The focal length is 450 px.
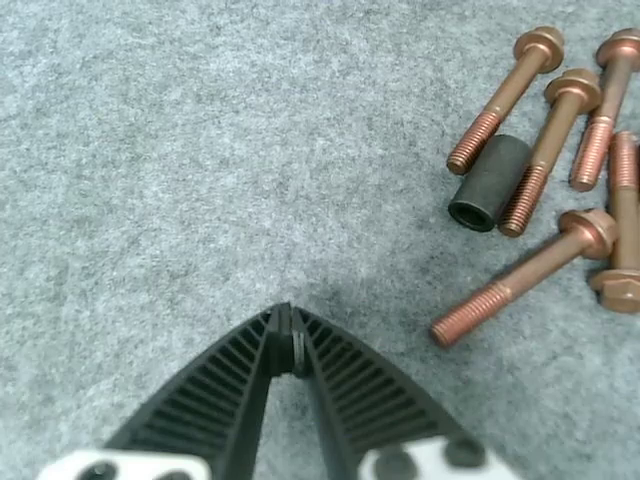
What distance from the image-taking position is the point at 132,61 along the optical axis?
20.1cm

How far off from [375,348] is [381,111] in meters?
0.099

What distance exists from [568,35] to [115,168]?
20.8 centimetres

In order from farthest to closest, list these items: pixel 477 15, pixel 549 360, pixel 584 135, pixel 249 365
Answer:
pixel 477 15, pixel 584 135, pixel 549 360, pixel 249 365

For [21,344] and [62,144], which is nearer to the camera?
[21,344]

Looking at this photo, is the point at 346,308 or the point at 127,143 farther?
the point at 127,143

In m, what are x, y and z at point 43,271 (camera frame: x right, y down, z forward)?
(-0.101, 0.012, 0.167)

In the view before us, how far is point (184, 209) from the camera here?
0.577ft

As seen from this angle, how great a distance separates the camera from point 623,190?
0.553 ft

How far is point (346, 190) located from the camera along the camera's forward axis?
0.586 feet

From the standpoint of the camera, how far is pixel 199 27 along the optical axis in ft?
0.683

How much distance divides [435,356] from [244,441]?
9.0 centimetres

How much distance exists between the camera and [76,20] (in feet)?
0.688

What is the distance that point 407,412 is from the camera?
0.085 m

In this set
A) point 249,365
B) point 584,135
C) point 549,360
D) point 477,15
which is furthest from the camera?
point 477,15

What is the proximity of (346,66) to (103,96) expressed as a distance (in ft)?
0.347

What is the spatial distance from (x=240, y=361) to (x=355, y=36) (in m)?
0.162

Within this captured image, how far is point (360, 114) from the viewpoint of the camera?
0.191 metres

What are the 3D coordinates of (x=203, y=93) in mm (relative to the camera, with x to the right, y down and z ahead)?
(-49, -63, 195)

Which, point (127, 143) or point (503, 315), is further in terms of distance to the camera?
point (127, 143)

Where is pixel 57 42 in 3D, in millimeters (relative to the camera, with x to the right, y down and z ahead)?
(-118, -90, 205)

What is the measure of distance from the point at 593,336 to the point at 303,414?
0.342 feet

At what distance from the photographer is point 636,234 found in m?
0.160
